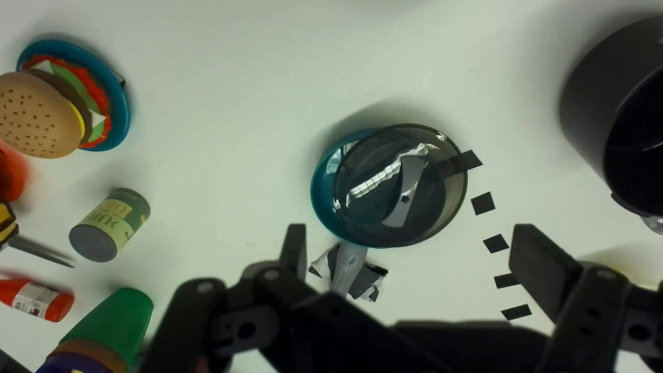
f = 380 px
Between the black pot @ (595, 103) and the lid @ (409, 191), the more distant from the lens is the lid.
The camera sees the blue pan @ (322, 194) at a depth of 33 cm.
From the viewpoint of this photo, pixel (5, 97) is 27 cm away.
